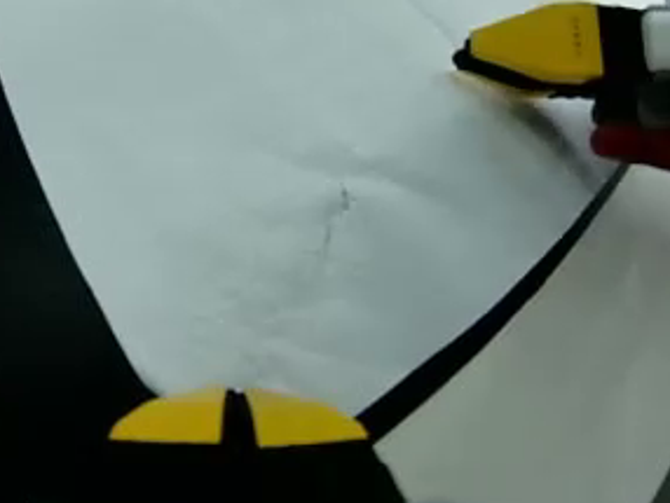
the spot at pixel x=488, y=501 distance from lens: 144 millimetres.
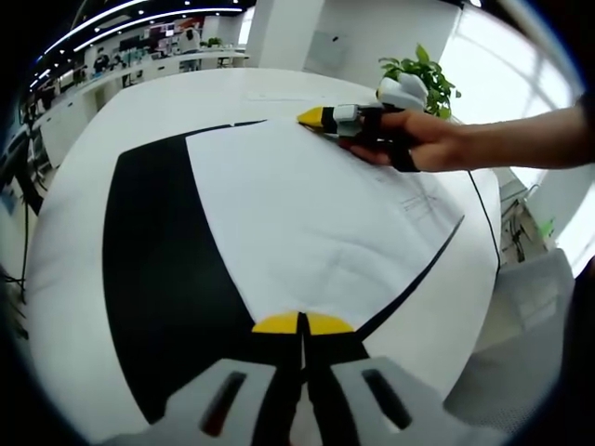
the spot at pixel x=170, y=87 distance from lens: 402 millimetres.
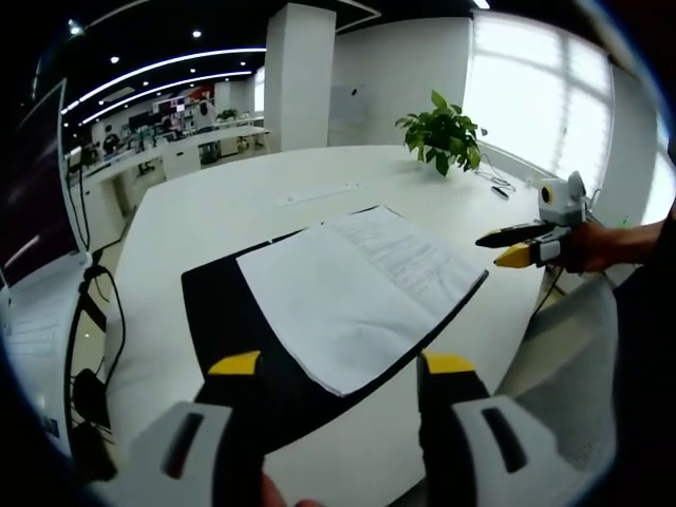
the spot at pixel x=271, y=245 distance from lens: 404 millimetres.
